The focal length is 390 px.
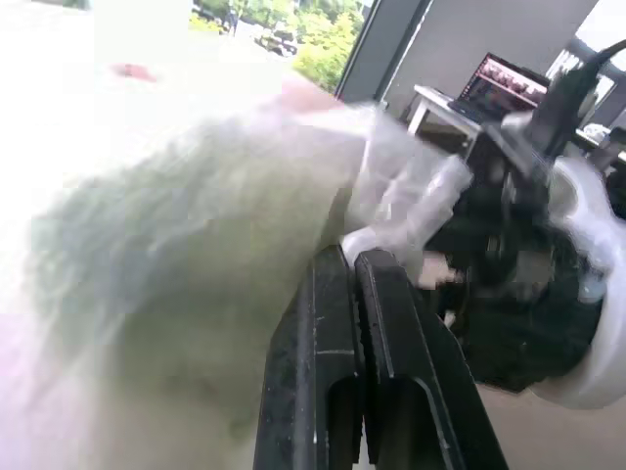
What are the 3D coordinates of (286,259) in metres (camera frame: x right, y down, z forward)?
(-0.006, 0.006, 0.091)

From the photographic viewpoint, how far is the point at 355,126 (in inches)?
4.42

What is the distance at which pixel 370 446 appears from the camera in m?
0.06

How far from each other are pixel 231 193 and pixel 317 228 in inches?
0.87

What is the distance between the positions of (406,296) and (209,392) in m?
0.05

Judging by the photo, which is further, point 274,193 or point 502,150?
point 502,150

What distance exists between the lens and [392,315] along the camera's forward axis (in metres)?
0.06

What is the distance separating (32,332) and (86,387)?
0.071 ft

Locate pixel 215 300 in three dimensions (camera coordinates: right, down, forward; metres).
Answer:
(-0.022, 0.014, 0.085)

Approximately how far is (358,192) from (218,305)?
0.148 feet

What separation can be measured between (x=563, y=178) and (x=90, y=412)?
15.4 centimetres

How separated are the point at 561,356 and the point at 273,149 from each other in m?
0.10

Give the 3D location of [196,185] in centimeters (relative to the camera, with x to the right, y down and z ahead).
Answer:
(-2.7, -1.1, 8.8)

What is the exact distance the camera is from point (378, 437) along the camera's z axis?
61 mm

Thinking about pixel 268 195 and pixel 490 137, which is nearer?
pixel 268 195

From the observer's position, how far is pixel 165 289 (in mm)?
83

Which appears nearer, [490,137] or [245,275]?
[245,275]

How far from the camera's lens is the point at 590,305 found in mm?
108

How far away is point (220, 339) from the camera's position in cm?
8.6

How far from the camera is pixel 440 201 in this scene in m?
0.10

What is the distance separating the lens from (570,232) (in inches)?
4.37
